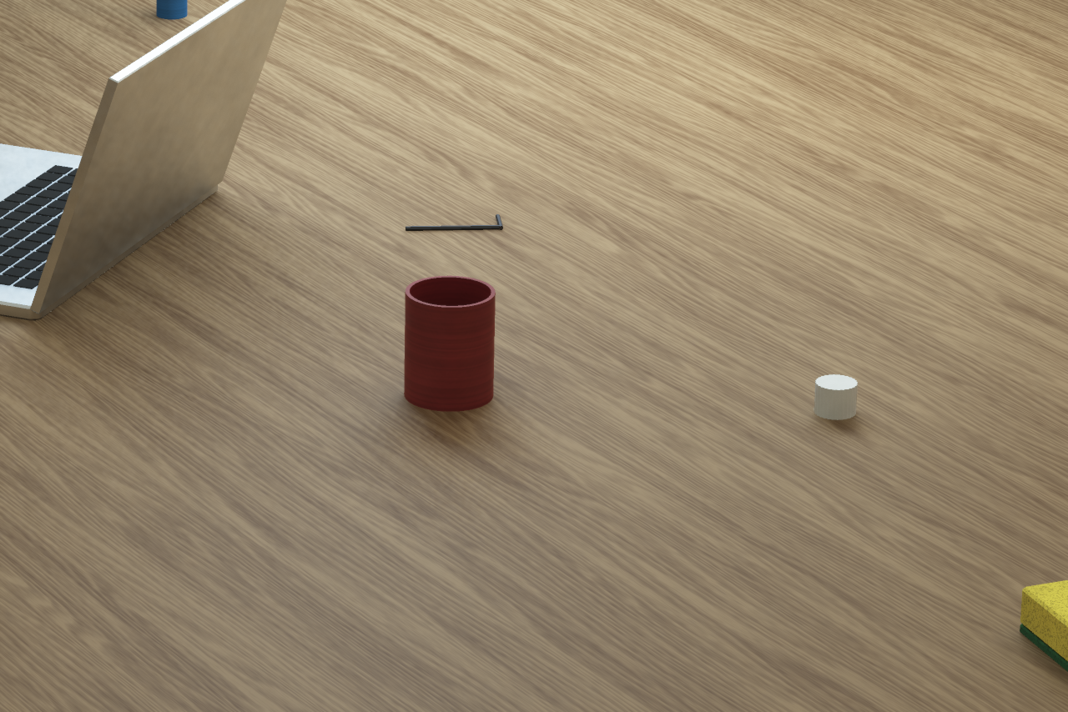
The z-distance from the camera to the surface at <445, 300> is 3.4 m.
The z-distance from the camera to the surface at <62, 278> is 3.6 m.
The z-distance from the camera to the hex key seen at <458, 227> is 3.8 m.
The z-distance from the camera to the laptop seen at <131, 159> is 3.6 m.
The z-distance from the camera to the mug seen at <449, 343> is 3.4 m.
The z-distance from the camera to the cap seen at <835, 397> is 3.4 m.
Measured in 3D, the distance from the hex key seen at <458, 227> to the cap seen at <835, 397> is 0.5 m.
